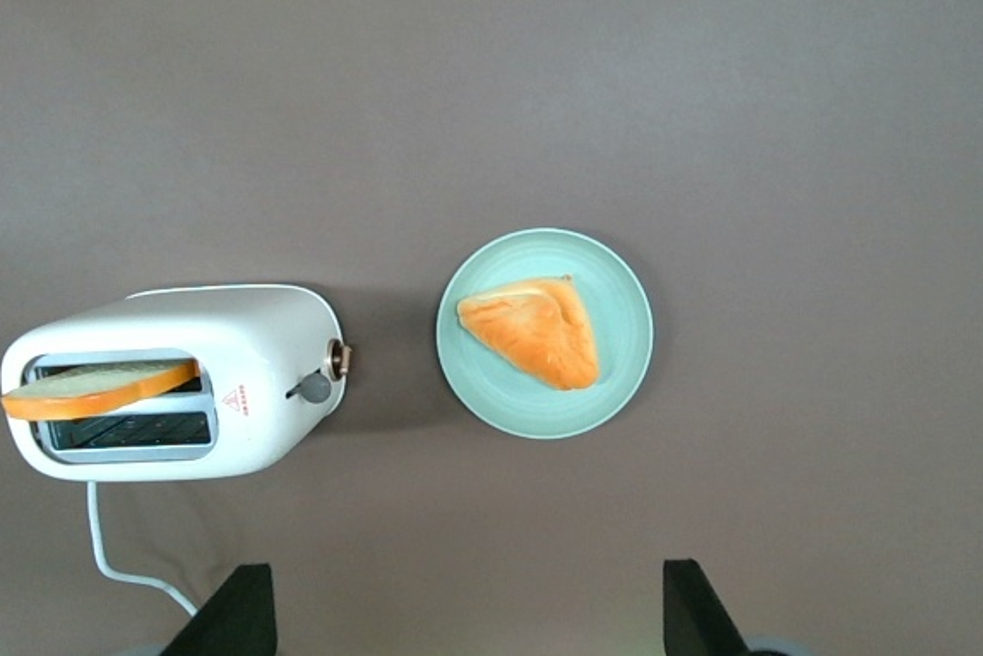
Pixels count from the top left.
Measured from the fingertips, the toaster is 14.9 inches away.
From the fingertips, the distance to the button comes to 15.1 inches.
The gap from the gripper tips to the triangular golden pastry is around 17.0 inches.
